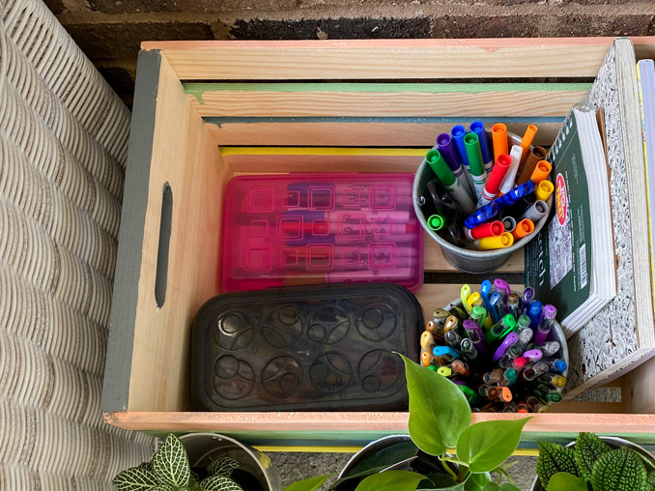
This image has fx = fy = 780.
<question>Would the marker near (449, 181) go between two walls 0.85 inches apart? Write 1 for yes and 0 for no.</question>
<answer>1</answer>
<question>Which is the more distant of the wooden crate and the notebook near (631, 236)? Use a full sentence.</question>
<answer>Of the wooden crate and the notebook near (631, 236), the camera is farther from the wooden crate.</answer>
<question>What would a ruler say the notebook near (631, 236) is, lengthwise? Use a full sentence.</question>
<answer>The physical length of the notebook near (631, 236) comes to roughly 9.4 inches.</answer>
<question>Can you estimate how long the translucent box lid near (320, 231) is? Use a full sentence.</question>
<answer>Tip to tip, the translucent box lid near (320, 231) measures about 6.9 inches.</answer>
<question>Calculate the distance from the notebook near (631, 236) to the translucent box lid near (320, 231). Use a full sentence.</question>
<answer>The translucent box lid near (320, 231) lies at a distance from the notebook near (631, 236) of about 10.8 inches.</answer>
